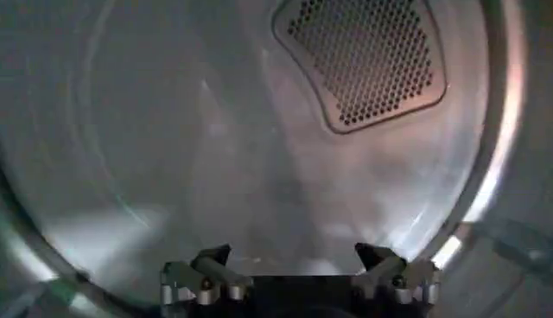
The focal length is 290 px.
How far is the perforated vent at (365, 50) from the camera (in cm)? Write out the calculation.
Physical size ≈ 16.6 cm
Edges: (304, 71), (436, 27)
Size in pixels = √((436 - 304)² + (71 - 27)²) = 139 px
Distance = focal length · physical size / size in pixels = 290 · 16.6 / 139 = 34.6 cm
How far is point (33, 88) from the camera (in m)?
0.33
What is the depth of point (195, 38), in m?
0.34
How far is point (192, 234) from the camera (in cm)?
39.1
